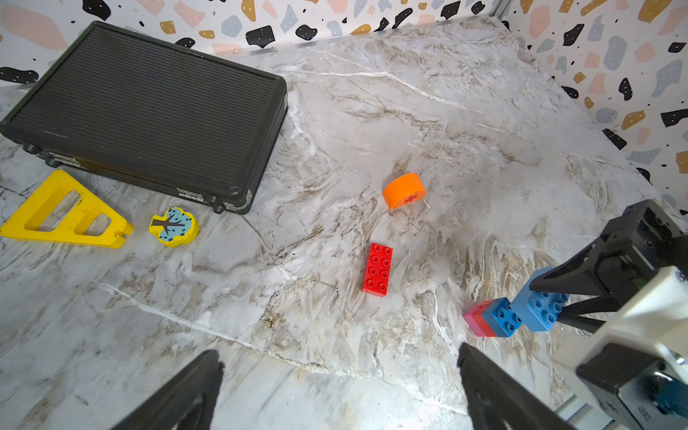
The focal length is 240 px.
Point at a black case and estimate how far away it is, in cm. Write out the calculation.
Position in the image: (151, 114)
Opposite edges: (124, 181), (164, 42)
Span in the image = sqrt((164 - 124)**2 + (181 - 42)**2) = 145 px
Real span ~ 20.7 cm
Depth = focal length * real span / span in the image = 240 * 20.7 / 145 = 34.3 cm
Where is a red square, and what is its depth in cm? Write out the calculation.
Position in the image: (376, 281)
Opposite edges: (373, 294), (382, 245)
Span in the image = sqrt((382 - 373)**2 + (294 - 245)**2) = 50 px
Real span ~ 6.5 cm
Depth = focal length * real span / span in the image = 240 * 6.5 / 50 = 31.2 cm
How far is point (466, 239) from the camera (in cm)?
39.0
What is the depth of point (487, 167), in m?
0.453
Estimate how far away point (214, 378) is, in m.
0.088
